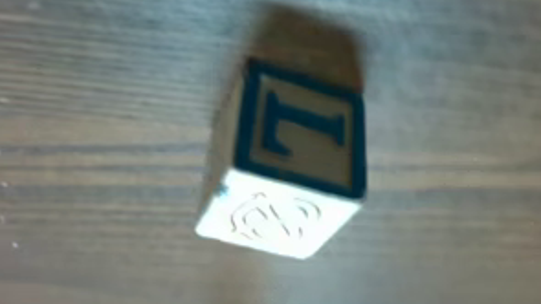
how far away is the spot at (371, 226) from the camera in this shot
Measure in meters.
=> 0.190 meters.
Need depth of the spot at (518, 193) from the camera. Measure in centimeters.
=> 16.7 centimeters.
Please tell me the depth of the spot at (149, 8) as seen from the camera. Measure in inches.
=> 4.8 inches.
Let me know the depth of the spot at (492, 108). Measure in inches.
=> 5.4 inches.
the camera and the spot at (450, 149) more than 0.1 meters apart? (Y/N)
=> Y.
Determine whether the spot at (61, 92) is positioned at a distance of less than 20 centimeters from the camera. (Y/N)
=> Y.
